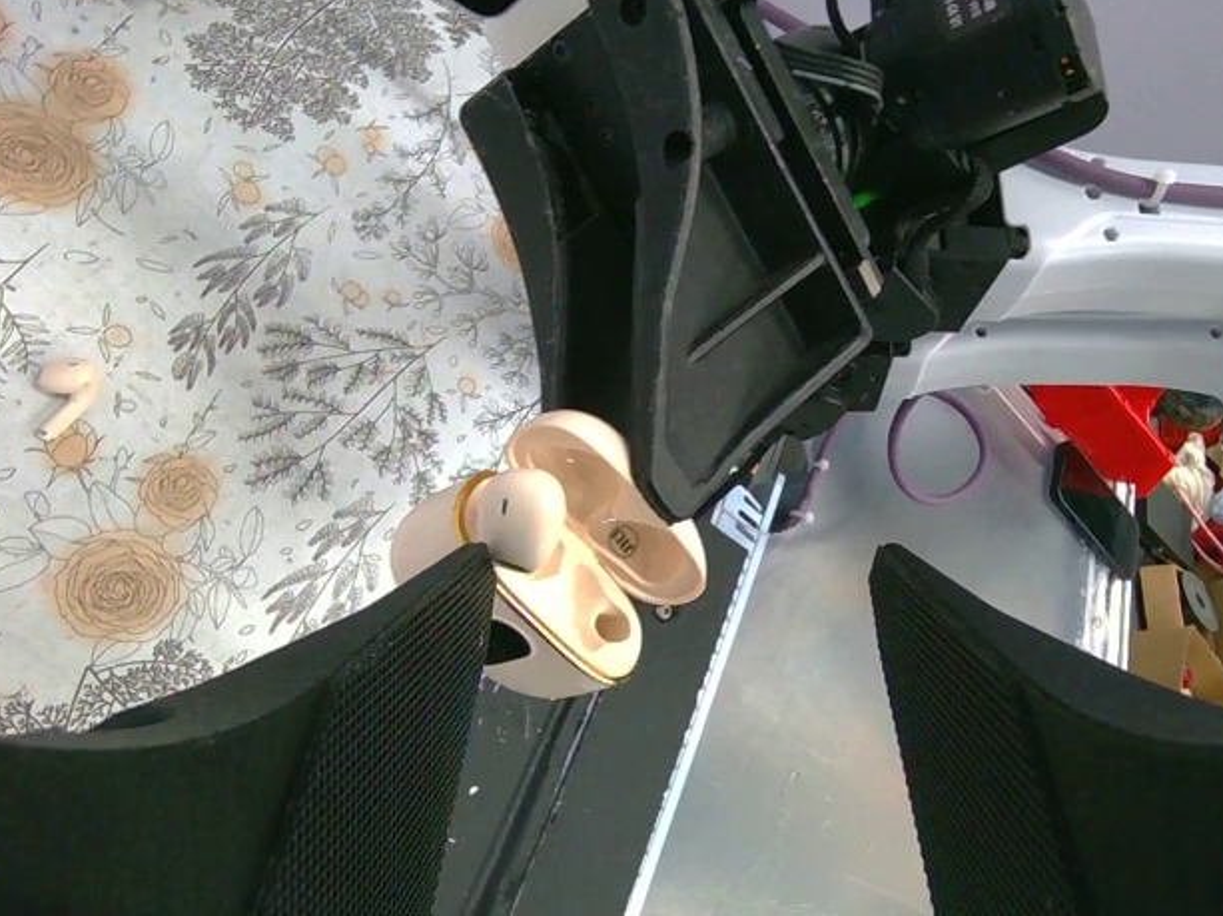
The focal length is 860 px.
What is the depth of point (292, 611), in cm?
34.8
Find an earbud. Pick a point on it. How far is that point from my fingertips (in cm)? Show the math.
Where the fingertips would meet: at (685, 554), depth ≈ 14.9 cm
Earbud: at (68, 378), depth ≈ 31.3 cm
Ahead = object depth - fingertip depth = 31.3 - 14.9 = 16.4 cm
Right of the fingertips ≈ -23.0 cm
Down from the fingertips ≈ -4.4 cm
Total distance = sqrt(ahead^2 + right^2 + down^2) = sqrt(16.4^2 + (-23.0)^2 + (-4.4)^2) = 28.6 cm
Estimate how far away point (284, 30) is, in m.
0.415
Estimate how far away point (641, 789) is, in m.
0.429
